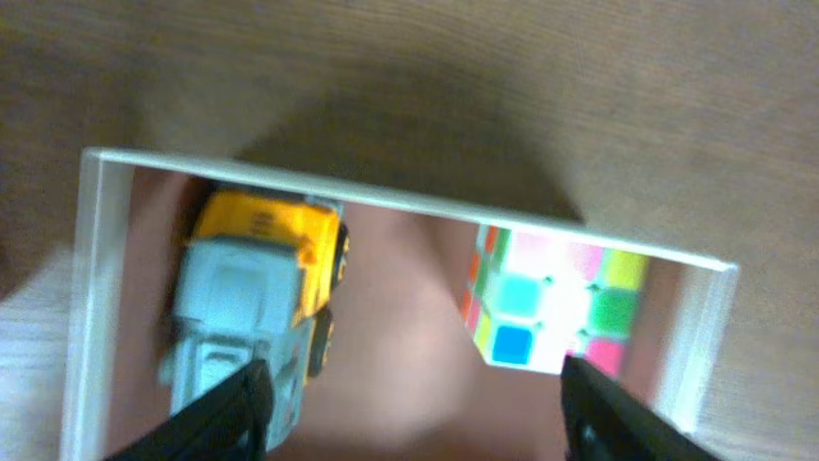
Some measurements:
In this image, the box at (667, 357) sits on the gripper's right.
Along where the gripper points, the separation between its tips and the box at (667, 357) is 10.8 cm.
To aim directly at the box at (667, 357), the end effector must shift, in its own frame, down.
